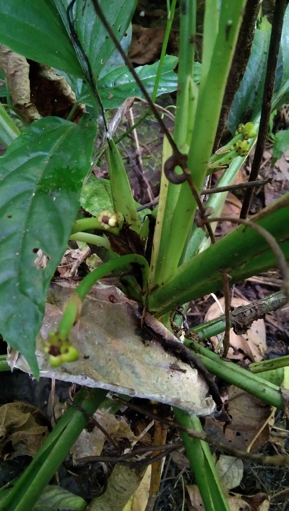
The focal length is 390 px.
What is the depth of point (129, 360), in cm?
39.5
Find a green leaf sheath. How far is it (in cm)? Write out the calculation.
Position in the image: (121, 187)
Opposite edges: (109, 141), (137, 232)
Size in pixels = √((137 - 109)² + (232 - 141)²) = 95 px
Physical size ≈ 10.3 cm
Depth = focal length × physical size / size in pixels = 390 × 10.3 / 95 = 42.3 cm
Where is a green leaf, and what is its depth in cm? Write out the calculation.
Position in the image: (127, 86)
Opposite edges: (76, 95), (200, 67)
Size in pixels = √((200 - 76)² + (95 - 67)²) = 127 px
Physical size ≈ 16.4 cm
Depth = focal length × physical size / size in pixels = 390 × 16.4 / 127 = 50.4 cm
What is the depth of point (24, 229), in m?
0.308
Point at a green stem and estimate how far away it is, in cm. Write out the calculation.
Position in the image: (238, 376)
Opposite edges: (184, 343), (283, 403)
Size in pixels = √((283 - 184)² + (403 - 343)²) = 116 px
Physical size ≈ 12.7 cm
Depth = focal length × physical size / size in pixels = 390 × 12.7 / 116 = 42.7 cm
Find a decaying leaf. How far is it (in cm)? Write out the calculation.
Position in the image: (120, 352)
Opposite edges: (46, 312), (213, 402)
Size in pixels = √((213 - 46)² + (402 - 312)²) = 190 px
Physical size ≈ 19.4 cm
Depth = focal length × physical size / size in pixels = 390 × 19.4 / 190 = 39.8 cm
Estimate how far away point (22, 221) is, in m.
0.311
